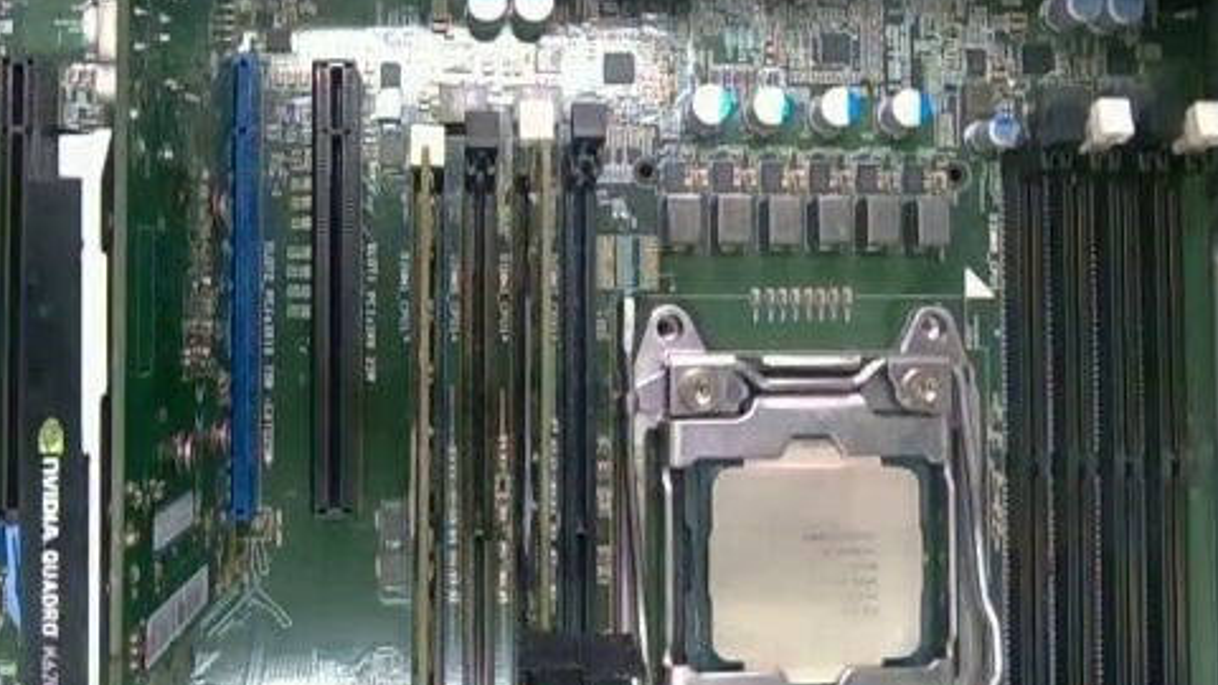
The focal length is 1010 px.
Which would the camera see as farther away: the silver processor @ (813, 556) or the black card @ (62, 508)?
The silver processor
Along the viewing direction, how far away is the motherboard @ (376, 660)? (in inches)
8.0 inches
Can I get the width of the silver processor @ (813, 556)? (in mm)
44 millimeters
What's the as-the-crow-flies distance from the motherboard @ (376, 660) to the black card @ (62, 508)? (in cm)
9.0 centimeters
